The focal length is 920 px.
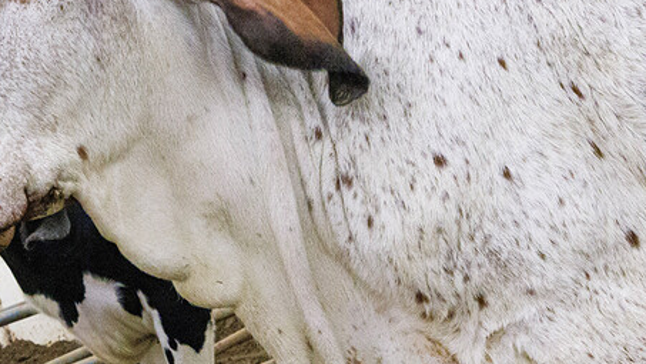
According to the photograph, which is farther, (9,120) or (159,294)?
(159,294)

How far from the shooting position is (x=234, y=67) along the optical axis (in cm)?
153

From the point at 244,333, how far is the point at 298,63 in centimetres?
315

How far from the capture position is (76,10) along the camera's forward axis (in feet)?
4.50

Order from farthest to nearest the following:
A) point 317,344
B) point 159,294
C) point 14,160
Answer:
point 159,294, point 317,344, point 14,160

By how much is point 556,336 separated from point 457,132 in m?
0.30

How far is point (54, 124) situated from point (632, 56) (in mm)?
812

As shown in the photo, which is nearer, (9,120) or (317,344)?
(9,120)

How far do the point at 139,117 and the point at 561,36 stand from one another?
0.63 meters

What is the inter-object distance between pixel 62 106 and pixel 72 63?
0.07 m

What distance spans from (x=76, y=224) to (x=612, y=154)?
164 centimetres

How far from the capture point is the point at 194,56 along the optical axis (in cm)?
148

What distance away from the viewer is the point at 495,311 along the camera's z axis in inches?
52.8

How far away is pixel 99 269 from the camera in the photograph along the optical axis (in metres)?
2.53

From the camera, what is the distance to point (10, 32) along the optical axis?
4.37 ft

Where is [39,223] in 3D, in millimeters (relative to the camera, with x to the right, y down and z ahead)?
(-745, 112, 2363)

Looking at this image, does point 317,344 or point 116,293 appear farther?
point 116,293

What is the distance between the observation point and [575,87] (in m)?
1.33

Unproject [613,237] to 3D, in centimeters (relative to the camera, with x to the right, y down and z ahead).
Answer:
(37, 7, 129)

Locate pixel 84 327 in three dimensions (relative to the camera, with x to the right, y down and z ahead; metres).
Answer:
(-0.69, 0.42, 2.64)

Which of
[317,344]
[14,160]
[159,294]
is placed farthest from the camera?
[159,294]

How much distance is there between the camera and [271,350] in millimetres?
1575

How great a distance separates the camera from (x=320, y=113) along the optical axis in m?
1.48
